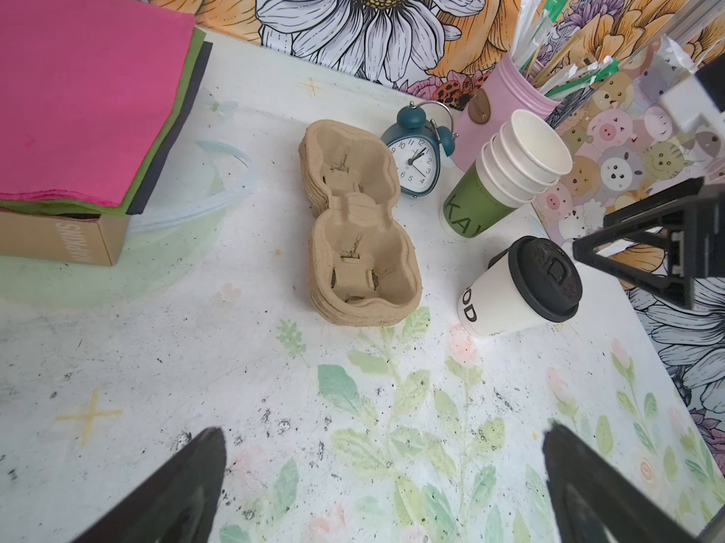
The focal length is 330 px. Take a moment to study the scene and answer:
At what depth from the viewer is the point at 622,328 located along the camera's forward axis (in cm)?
54.8

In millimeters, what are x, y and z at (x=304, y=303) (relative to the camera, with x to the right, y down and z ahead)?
(-55, 28, 329)

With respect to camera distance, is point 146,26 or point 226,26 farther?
point 226,26

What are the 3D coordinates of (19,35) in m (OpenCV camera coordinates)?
(-0.260, -0.169, 0.264)

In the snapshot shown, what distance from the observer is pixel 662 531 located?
0.189 ft

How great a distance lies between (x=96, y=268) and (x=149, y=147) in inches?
3.85

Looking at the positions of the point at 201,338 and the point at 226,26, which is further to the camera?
the point at 226,26

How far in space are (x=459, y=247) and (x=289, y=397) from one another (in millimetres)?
294

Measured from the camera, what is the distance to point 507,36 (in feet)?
1.789

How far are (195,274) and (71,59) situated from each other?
18.2 cm

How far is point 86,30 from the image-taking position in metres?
0.281

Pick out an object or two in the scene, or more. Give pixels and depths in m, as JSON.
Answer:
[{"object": "floral tabletop", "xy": [82, 358], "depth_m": 0.246}]

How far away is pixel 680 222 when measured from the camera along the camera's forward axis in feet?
0.631

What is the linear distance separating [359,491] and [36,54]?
16.05 inches

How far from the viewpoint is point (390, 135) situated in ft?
1.344

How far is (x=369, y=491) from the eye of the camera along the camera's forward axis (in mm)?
281

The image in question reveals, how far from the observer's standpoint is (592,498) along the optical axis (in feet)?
0.242

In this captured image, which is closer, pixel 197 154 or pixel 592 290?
pixel 197 154
